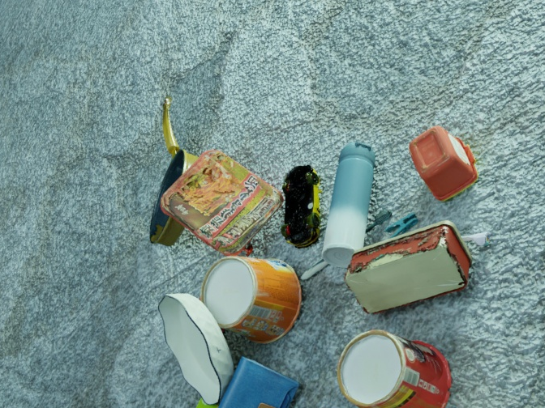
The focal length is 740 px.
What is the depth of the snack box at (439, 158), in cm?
112.5
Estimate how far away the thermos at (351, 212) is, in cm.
121.2
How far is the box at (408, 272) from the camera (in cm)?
108.0
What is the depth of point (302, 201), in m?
1.29
